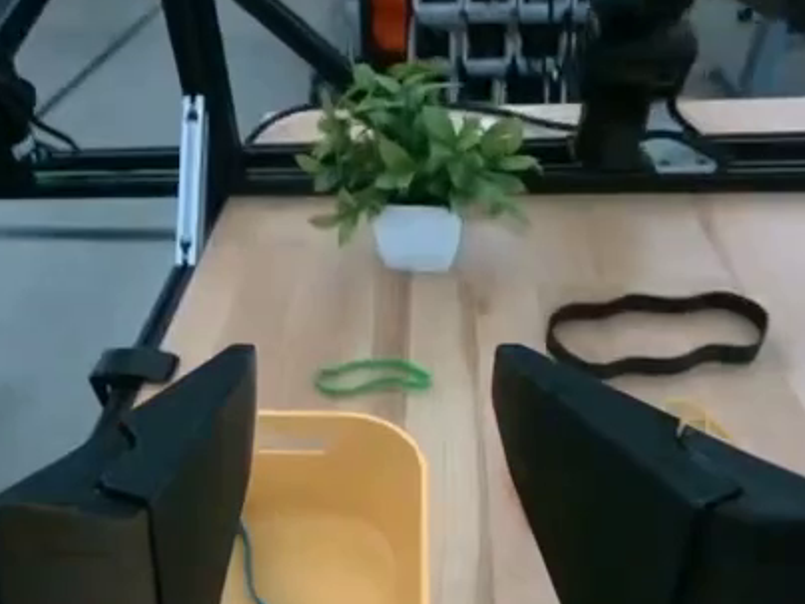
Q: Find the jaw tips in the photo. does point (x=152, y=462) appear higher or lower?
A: lower
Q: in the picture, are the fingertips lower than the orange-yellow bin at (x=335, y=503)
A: no
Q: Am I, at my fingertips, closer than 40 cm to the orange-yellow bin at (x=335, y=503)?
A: yes
